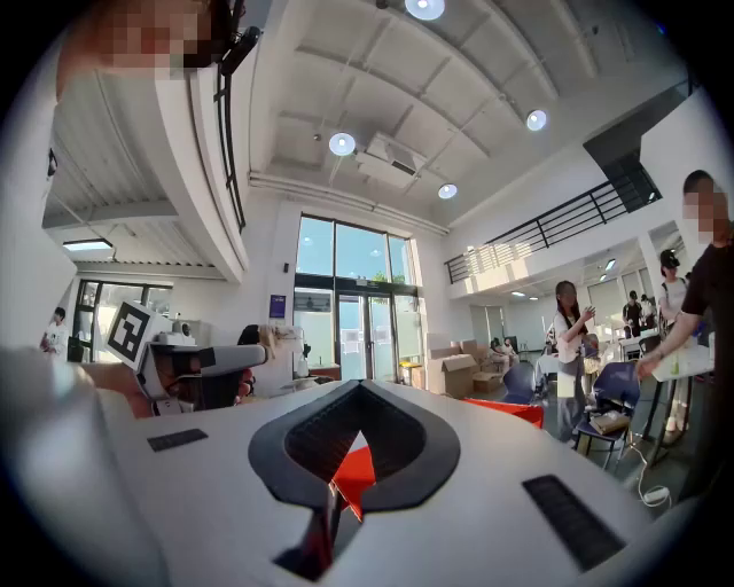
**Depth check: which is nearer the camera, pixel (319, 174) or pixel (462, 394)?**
pixel (462, 394)

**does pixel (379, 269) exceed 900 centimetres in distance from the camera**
no

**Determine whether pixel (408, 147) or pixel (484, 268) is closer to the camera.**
pixel (408, 147)

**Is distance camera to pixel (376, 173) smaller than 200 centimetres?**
no

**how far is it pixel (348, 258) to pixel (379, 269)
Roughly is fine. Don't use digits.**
ninety-one centimetres

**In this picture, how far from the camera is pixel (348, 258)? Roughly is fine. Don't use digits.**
four hundred twenty-six centimetres

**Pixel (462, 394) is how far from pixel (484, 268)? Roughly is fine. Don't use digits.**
three hundred forty-two centimetres

